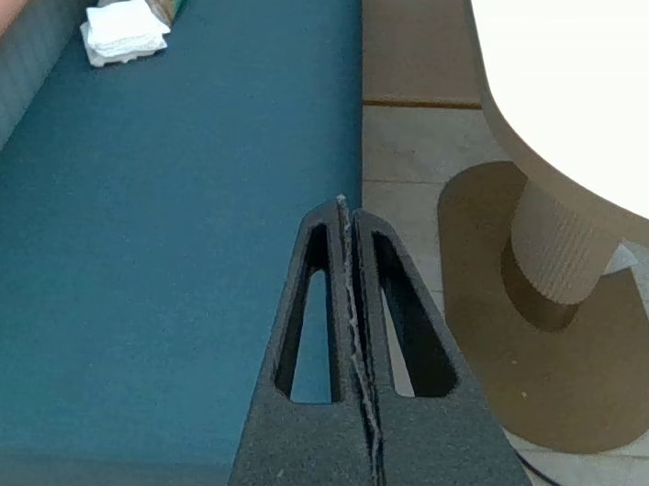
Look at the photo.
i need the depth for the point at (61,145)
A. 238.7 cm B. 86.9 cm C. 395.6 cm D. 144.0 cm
B
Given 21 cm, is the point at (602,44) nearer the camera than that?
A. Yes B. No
B
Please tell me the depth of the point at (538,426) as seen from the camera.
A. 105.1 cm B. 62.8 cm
A
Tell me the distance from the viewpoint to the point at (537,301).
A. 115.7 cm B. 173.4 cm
A
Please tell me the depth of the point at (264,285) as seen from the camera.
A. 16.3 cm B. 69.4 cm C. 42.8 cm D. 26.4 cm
B
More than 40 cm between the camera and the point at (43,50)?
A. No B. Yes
B
